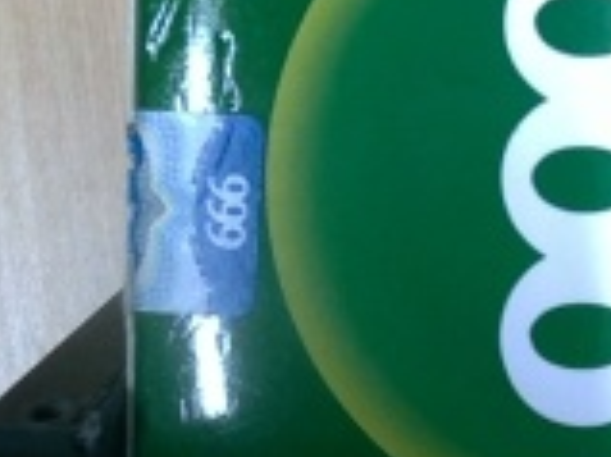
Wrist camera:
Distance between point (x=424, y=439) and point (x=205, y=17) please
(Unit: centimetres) They're about 3 cm apart.
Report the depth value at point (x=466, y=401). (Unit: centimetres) It's 6 cm away.
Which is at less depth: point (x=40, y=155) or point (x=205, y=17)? Point (x=205, y=17) is nearer the lens.
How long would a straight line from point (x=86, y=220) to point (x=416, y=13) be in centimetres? Approximately 10 cm.
